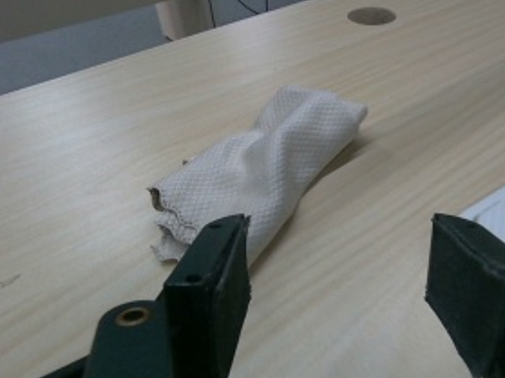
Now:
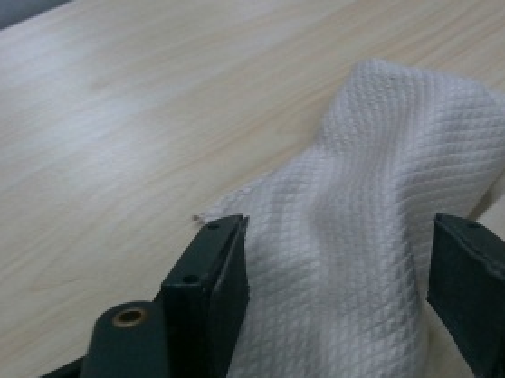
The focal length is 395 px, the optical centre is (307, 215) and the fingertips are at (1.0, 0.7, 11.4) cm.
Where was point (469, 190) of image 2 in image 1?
[328, 150]
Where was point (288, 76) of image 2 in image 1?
[246, 101]
